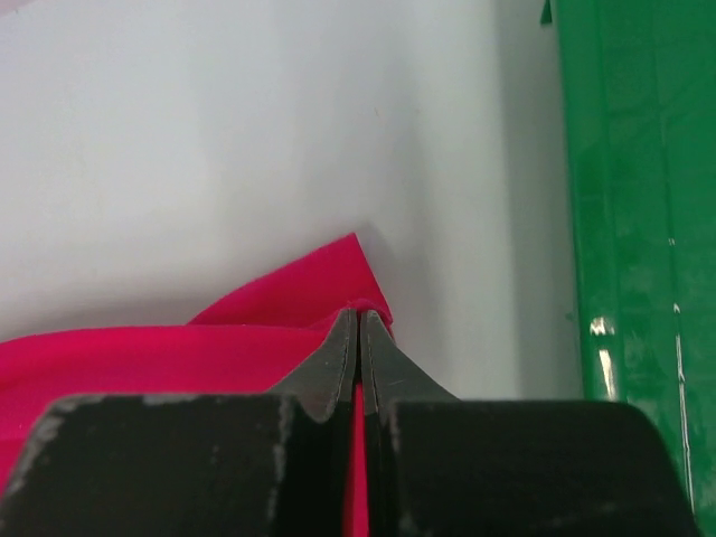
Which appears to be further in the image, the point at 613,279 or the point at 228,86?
the point at 228,86

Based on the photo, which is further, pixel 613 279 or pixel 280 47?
pixel 280 47

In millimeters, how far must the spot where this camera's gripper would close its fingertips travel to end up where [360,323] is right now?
20

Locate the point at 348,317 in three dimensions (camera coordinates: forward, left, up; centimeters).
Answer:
(13.5, 0.5, -1.4)

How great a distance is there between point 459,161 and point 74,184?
0.23 meters

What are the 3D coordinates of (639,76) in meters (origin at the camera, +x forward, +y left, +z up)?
(0.170, -0.109, 0.077)

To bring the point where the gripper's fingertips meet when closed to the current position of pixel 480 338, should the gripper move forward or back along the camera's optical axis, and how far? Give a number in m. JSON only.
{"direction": "forward", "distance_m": 0.048}

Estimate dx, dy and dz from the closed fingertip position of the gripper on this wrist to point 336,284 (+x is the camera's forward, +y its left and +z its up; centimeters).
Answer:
(5.8, 1.2, 1.1)

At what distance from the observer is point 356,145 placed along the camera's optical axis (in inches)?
8.51

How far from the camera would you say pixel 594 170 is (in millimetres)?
173

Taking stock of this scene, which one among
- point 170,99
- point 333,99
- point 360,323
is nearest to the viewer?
point 360,323

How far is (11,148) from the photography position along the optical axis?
0.918 ft

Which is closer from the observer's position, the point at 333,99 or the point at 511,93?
the point at 511,93

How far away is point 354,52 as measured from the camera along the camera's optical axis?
21.7 centimetres

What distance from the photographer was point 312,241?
0.22 m

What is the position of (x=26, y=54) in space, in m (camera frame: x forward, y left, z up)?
(0.277, 0.216, 0.139)

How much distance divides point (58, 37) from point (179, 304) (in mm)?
189

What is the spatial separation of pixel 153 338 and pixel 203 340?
0.102 ft

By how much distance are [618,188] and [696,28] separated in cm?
6.8

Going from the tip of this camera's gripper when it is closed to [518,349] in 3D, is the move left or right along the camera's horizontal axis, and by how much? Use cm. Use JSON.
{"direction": "right", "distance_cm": 7.0}

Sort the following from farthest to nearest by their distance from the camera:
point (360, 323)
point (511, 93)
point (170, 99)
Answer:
1. point (170, 99)
2. point (511, 93)
3. point (360, 323)

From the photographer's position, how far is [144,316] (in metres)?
0.25

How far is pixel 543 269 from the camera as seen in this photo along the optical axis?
191 millimetres

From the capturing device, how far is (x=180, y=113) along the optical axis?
24.5cm

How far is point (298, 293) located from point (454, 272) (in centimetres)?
7.5

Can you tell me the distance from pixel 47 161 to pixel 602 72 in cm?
30.9

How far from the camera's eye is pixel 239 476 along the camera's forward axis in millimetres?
31
